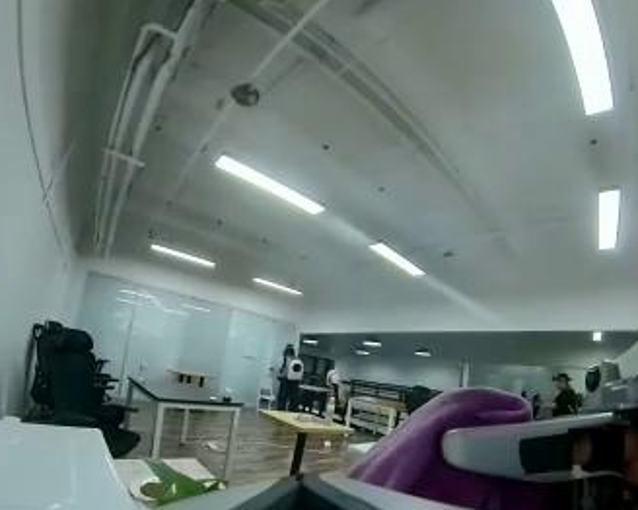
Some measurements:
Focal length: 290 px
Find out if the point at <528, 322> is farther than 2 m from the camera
yes
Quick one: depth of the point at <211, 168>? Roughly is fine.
about 4.0 m
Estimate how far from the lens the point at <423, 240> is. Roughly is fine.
about 4.7 m
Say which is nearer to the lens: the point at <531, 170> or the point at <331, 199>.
the point at <531, 170>
